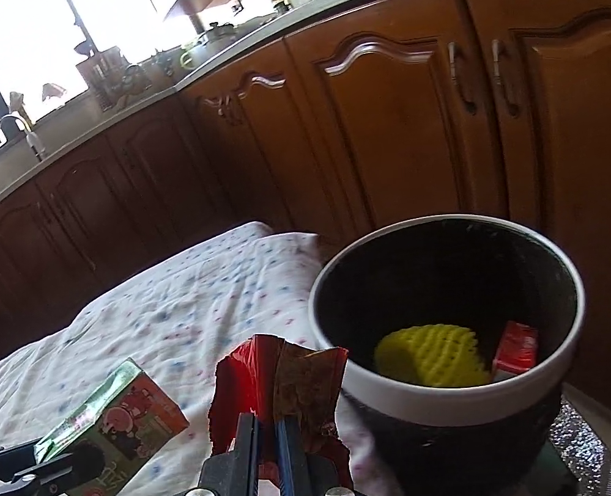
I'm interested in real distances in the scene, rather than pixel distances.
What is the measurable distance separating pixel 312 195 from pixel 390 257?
0.77 metres

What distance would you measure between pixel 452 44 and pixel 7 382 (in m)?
0.81

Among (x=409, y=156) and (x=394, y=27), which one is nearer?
(x=394, y=27)

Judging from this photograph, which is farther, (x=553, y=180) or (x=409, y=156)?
(x=409, y=156)

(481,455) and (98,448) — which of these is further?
(481,455)

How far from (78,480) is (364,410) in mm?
167

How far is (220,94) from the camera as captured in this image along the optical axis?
117.5 cm

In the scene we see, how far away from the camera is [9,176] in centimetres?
156.5

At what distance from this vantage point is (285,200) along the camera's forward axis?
4.087ft

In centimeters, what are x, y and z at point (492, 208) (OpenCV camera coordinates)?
(30.9, -7.8, 57.1)

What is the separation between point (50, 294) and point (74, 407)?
53.62 inches

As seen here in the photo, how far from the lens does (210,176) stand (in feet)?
5.40

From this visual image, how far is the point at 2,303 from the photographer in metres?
1.24

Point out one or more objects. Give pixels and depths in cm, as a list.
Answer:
- red wrapper (279, 385): 11.6 cm
- bin (450, 396): 16.6 cm

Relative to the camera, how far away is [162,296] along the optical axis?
1.410ft

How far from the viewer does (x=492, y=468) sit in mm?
192

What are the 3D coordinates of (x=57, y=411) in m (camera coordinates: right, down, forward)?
(-0.261, 0.162, 0.305)

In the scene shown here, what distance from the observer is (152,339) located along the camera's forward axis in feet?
1.17
